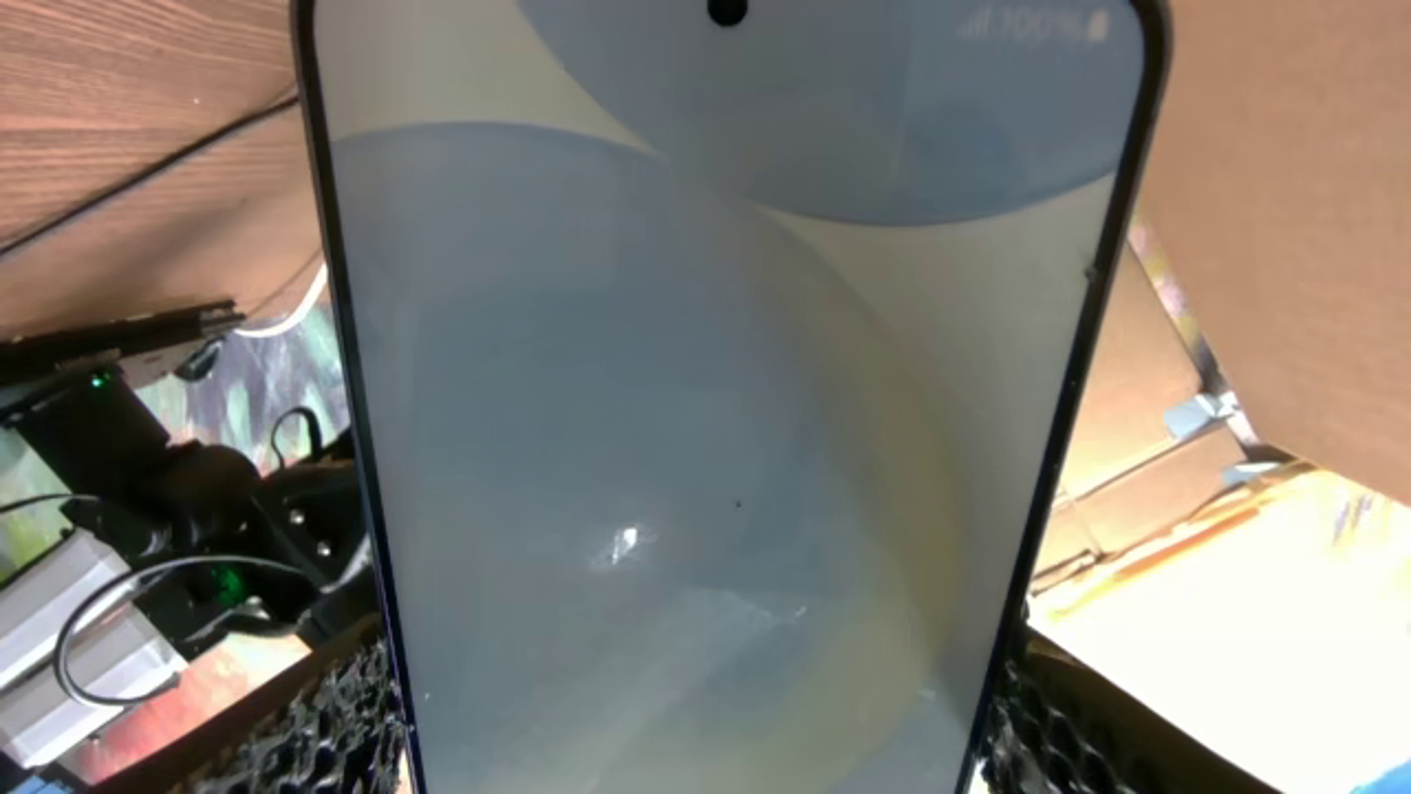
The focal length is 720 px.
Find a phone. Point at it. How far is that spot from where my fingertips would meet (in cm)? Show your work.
Where the fingertips would meet: at (700, 652), depth ≈ 9.5 cm
Phone: at (728, 223), depth ≈ 6.7 cm
Ahead = object depth − fingertip depth = 6.7 − 9.5 = -2.8 cm
Right of the fingertips ≈ 0.3 cm
Down from the fingertips ≈ -5.0 cm
Distance = √(ahead² + right² + down²) = √((-2.8)² + 0.3² + (-5.0)²) = 5.7 cm
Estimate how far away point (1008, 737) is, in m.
0.086
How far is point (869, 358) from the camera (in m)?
0.071
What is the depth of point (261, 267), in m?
0.565
